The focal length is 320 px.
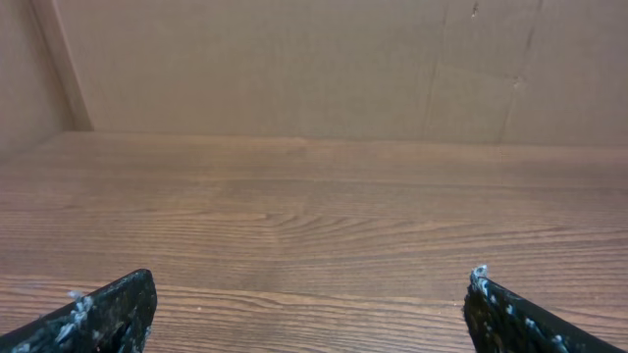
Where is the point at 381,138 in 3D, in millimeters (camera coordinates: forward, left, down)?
(623, -129, -74)

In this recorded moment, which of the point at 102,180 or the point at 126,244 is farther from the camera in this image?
the point at 102,180

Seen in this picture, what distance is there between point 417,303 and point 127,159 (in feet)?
1.686

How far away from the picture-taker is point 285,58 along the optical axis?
56.5 cm

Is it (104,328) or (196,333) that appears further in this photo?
(196,333)

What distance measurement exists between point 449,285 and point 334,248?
12.3 centimetres

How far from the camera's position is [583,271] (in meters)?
0.326

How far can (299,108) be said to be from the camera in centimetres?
60.6

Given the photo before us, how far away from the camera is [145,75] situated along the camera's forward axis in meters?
0.599

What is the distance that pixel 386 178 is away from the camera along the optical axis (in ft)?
1.609

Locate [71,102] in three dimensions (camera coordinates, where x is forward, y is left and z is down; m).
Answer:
(0.638, 0.494, -0.151)

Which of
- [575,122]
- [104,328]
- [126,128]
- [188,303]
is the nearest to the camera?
[104,328]

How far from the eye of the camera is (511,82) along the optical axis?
0.557 metres

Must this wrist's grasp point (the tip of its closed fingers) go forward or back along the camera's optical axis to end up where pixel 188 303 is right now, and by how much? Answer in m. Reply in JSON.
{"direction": "forward", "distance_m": 0.198}

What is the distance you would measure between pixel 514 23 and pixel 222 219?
547mm

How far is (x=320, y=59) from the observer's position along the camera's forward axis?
562 mm

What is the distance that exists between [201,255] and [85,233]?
155mm

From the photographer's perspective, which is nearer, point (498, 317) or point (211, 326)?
point (498, 317)

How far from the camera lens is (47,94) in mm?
631

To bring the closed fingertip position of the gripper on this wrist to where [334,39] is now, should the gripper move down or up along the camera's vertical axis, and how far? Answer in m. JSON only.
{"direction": "up", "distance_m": 0.269}

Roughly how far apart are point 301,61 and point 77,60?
428 millimetres

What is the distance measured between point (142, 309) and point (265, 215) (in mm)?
323

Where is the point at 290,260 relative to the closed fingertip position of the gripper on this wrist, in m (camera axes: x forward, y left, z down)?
(0.246, 0.025, 0.056)

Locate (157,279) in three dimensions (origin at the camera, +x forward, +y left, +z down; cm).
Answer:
(31.7, 15.8, 10.3)

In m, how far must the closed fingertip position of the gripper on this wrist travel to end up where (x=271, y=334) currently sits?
0.201

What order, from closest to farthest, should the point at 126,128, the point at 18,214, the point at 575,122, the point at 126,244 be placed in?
1. the point at 126,244
2. the point at 18,214
3. the point at 575,122
4. the point at 126,128

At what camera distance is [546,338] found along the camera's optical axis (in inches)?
2.50
